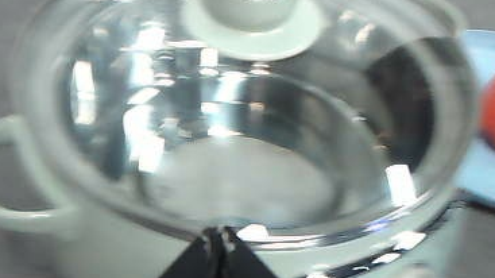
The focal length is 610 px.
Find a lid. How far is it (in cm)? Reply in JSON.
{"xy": [269, 142], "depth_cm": 37.7}
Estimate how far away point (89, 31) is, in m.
0.37
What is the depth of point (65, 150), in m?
0.29
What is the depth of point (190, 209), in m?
0.35
